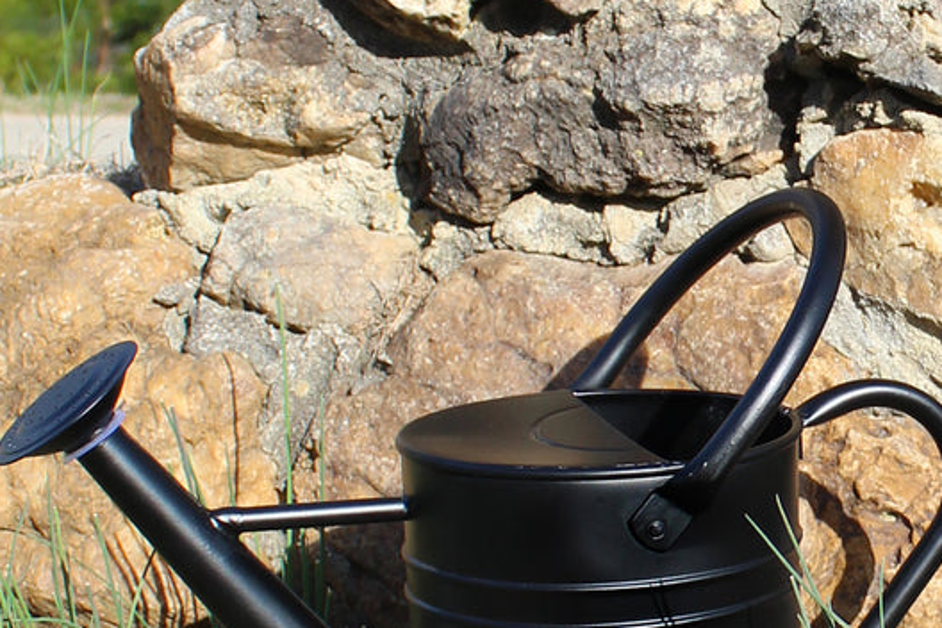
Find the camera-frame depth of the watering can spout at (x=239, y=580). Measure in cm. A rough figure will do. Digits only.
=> 97
